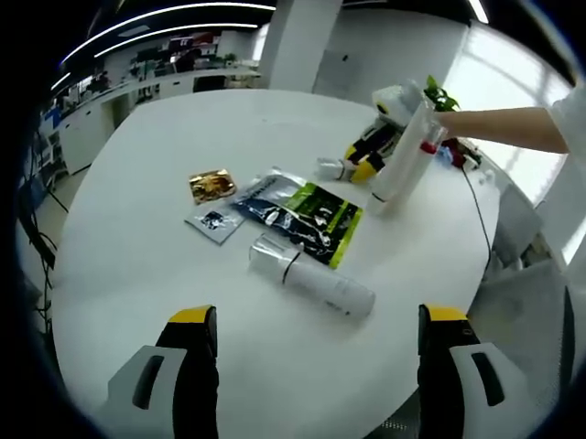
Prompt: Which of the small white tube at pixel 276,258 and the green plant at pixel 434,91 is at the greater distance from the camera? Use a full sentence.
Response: Checking the small white tube at pixel 276,258 against the green plant at pixel 434,91, the farther from the camera turns out to be the green plant.

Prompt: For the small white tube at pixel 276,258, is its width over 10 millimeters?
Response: Yep.

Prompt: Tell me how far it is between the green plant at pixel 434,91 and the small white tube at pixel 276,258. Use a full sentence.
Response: In the real scene, the green plant at pixel 434,91 and the small white tube at pixel 276,258 are separated by 1116 millimeters, point to point.

